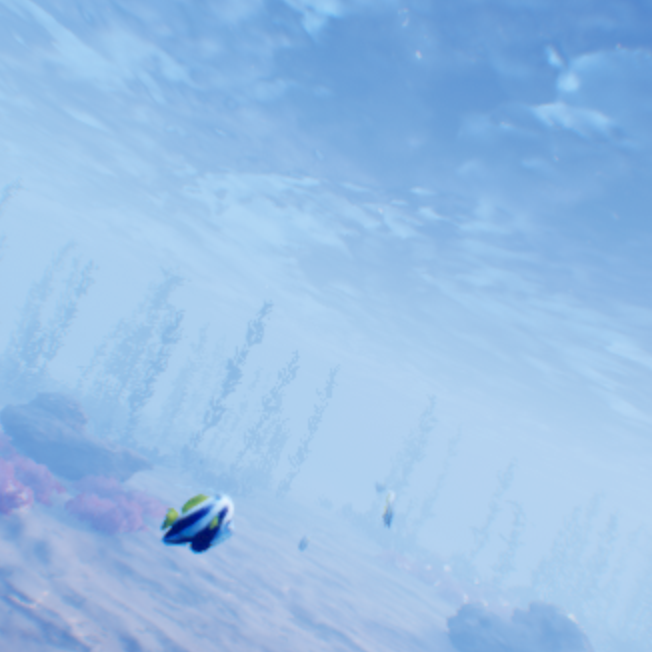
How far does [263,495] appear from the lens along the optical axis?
31687 mm

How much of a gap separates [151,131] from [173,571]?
69.5 ft

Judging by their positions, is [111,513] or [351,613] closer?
[111,513]

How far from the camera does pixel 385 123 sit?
19107mm

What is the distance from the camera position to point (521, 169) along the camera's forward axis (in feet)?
59.7

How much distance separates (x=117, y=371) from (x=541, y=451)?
167ft

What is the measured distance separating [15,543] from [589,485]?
78173 mm

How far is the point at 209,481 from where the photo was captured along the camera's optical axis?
1032 inches

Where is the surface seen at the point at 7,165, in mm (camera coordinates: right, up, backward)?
(-24336, 12036, -49247)

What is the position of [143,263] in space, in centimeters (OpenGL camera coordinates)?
(-1894, 622, -6622)

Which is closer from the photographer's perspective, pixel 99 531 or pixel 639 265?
pixel 99 531

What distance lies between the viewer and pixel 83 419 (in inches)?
710

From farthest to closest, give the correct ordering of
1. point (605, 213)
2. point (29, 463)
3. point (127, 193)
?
point (127, 193)
point (605, 213)
point (29, 463)

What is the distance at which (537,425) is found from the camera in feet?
178

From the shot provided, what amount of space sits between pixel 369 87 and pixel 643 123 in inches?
271

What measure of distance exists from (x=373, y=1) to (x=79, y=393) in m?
24.9

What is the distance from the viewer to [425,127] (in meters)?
18.4

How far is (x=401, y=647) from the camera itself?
14.7 metres

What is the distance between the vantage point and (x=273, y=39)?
17.6 meters

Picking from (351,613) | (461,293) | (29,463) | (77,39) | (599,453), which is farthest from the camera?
(599,453)

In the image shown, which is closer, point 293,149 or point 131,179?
point 293,149

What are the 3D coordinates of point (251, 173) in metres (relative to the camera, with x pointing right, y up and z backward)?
(-3.22, 6.36, -27.74)

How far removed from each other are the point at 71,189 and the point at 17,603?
43.9 m
